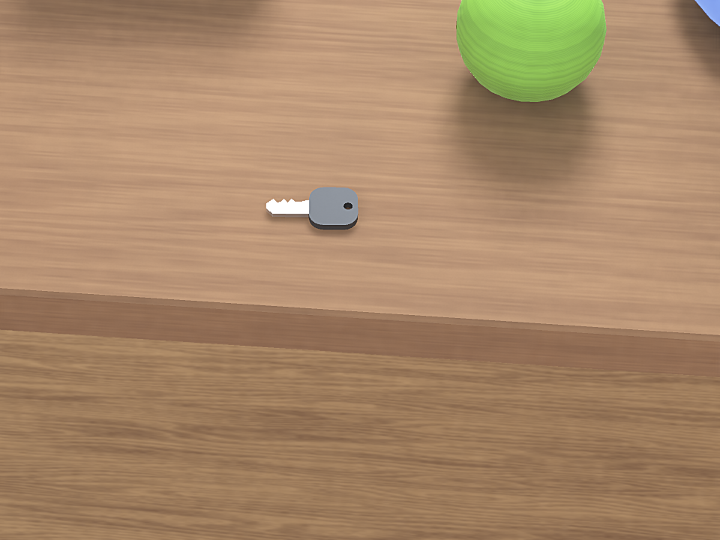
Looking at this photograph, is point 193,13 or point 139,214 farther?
point 193,13

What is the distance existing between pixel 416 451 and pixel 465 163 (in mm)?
866

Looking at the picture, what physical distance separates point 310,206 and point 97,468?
2.940 ft

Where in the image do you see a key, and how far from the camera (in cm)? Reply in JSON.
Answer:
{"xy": [322, 208], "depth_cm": 71.0}

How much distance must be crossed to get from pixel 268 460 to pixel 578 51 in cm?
90.7

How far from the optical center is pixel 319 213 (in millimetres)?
709

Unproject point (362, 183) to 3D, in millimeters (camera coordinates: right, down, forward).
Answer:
(1, -39, 724)

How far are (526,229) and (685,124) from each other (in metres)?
0.100

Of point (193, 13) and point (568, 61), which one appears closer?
point (568, 61)

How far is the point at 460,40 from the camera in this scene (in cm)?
73.6

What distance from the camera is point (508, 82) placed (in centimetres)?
72.5

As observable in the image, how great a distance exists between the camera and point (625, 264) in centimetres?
70.0

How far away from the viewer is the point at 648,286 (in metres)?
0.693

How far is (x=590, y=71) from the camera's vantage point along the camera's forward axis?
740 mm

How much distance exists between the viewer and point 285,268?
694 mm

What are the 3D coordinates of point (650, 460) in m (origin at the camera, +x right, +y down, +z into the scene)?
(0.281, 0.184, 1.569)

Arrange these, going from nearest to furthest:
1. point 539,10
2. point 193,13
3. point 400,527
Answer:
point 539,10, point 193,13, point 400,527

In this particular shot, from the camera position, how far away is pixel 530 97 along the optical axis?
2.402 feet
